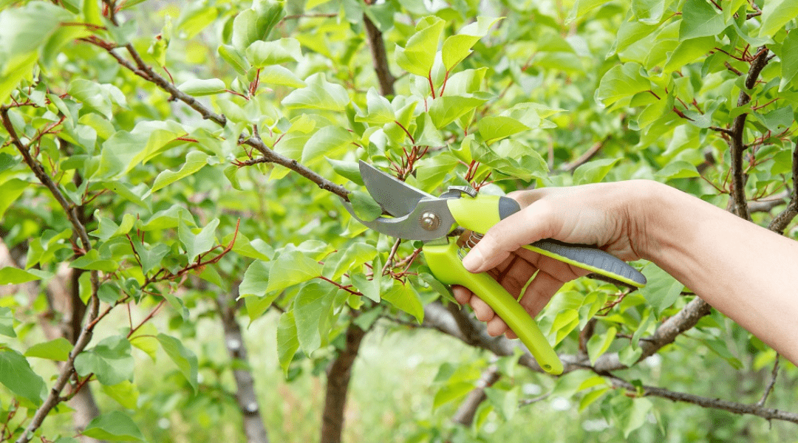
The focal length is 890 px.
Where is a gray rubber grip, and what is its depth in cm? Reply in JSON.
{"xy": [592, 261], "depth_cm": 57.6}
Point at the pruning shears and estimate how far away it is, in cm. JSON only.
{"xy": [477, 221], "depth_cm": 59.5}
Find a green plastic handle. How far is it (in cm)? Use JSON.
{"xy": [555, 249], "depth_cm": 59.8}
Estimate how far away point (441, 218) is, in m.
0.60
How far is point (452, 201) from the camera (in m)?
0.59
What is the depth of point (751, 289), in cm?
57.4
